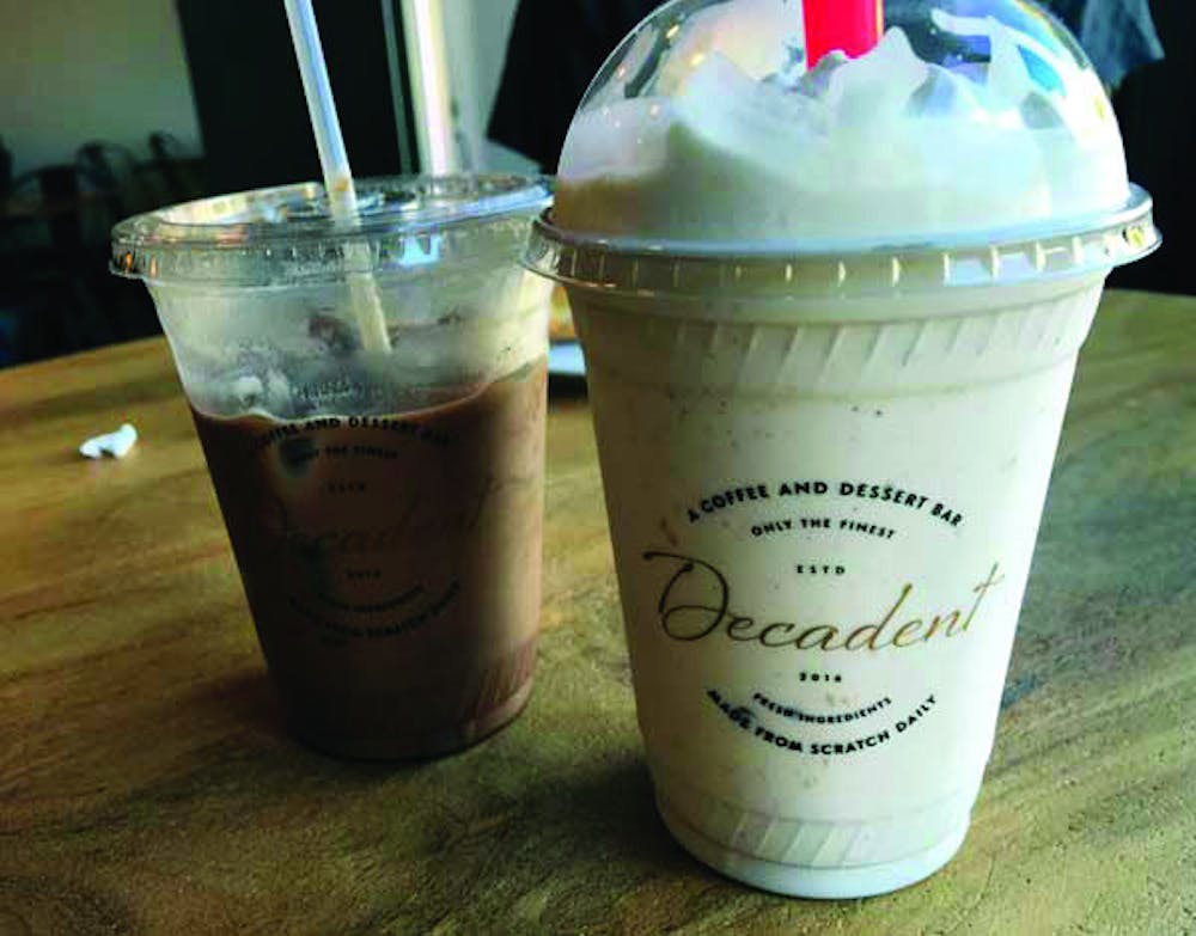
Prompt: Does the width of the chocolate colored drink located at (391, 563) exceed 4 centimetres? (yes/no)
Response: Yes

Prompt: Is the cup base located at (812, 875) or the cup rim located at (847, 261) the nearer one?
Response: The cup rim

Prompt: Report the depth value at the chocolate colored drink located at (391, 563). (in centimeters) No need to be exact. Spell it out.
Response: Thirty-seven centimetres

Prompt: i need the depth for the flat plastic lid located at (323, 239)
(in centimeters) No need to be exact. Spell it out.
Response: Thirty-five centimetres

